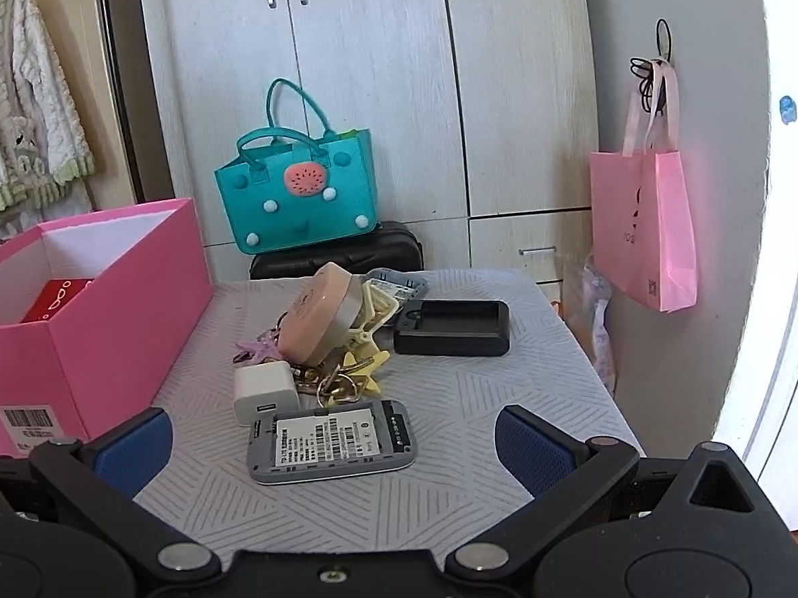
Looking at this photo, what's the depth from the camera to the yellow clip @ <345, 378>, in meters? 0.351
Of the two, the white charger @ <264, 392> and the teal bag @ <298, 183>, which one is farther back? teal bag
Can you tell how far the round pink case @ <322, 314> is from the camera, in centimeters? 36.8
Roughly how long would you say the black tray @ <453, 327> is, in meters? 0.094
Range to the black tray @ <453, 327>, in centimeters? 40.4
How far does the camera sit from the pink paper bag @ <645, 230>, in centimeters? 73.2
